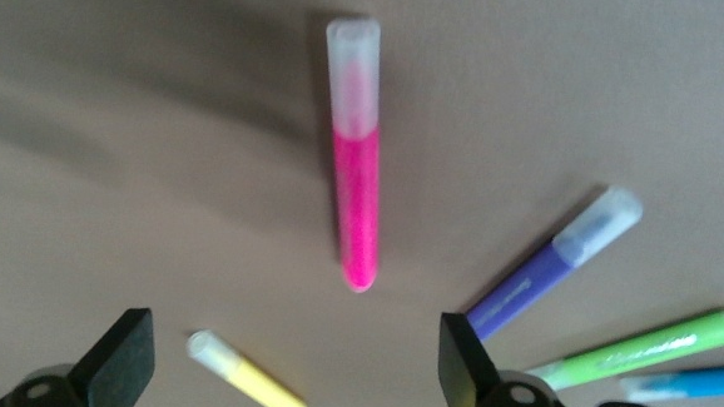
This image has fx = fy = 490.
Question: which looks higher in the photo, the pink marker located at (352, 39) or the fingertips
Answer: The pink marker located at (352, 39) is higher in the photo.

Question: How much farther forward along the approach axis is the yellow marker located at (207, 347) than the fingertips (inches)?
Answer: Estimated 4.4 in.

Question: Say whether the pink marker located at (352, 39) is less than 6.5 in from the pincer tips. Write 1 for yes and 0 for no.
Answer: 1

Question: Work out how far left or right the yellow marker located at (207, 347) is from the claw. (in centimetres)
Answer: Best guess: 5.9 cm to the left.

